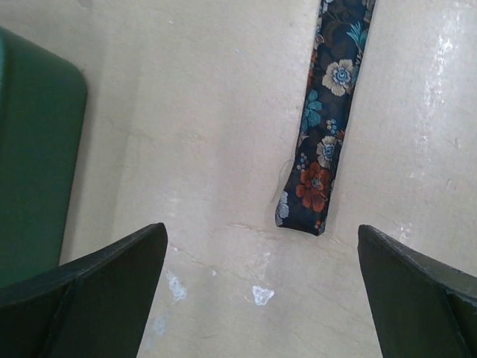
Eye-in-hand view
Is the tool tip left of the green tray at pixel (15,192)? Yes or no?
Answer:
No
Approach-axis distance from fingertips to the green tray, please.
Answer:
4.7 cm
